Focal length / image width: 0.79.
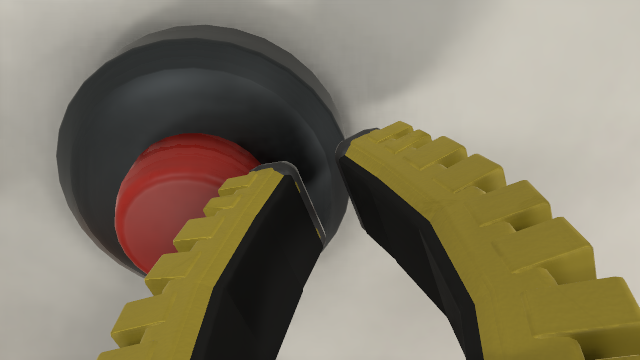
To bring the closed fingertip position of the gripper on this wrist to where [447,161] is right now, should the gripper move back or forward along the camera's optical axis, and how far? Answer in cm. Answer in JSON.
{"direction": "back", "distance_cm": 3.2}

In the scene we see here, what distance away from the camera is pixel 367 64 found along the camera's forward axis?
0.570 feet

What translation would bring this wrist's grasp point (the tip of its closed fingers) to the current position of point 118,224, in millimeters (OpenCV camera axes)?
(-61, 8, 6)

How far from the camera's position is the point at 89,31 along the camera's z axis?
16.6cm

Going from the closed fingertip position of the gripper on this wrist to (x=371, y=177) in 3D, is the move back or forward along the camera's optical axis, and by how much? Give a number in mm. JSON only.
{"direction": "back", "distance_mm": 24}

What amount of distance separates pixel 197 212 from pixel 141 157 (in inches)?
0.99

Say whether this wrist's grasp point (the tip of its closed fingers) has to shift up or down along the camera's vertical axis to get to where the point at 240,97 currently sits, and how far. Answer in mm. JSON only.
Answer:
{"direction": "up", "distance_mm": 29}

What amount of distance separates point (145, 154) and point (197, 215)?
0.97 inches

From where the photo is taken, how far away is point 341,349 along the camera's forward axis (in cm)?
24.2

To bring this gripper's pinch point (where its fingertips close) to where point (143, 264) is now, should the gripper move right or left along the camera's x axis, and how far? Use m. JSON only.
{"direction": "left", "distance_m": 0.056}

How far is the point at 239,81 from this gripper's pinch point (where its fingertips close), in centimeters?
4.4

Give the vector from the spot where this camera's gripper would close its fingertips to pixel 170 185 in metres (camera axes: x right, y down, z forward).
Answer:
(-0.044, -0.003, -0.001)

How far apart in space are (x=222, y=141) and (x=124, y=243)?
41 mm

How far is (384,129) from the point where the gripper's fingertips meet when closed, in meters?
0.025

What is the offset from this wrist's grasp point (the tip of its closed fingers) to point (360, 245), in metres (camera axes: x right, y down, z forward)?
(0.014, 0.022, 0.071)

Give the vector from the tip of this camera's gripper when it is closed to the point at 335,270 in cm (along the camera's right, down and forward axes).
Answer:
(0.4, 3.4, 7.7)

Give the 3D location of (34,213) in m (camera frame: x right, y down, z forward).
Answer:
(-0.112, 0.013, 0.199)

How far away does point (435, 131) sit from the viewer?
0.613 feet

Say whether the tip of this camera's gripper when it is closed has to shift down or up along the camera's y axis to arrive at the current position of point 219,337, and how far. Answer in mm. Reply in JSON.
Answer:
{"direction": "down", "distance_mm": 24}

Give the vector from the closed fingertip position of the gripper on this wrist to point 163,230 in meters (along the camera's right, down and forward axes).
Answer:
(-0.048, 0.010, 0.007)
